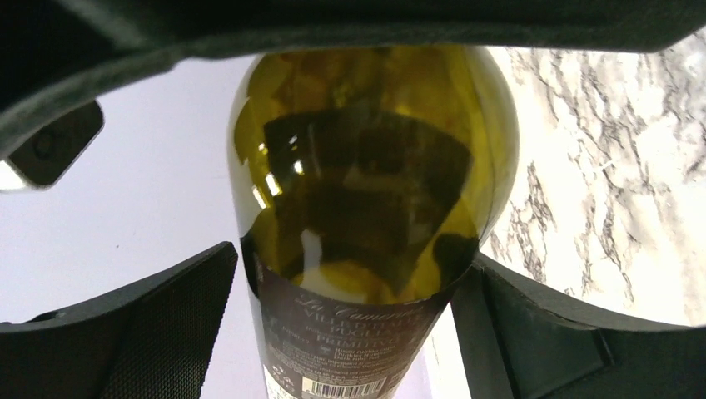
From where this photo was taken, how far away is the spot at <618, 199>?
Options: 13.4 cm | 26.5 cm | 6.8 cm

26.5 cm

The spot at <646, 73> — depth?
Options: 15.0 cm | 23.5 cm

23.5 cm

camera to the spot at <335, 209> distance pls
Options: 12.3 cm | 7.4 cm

7.4 cm

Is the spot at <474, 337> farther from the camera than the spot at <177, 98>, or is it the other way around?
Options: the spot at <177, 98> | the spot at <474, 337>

the spot at <177, 98>

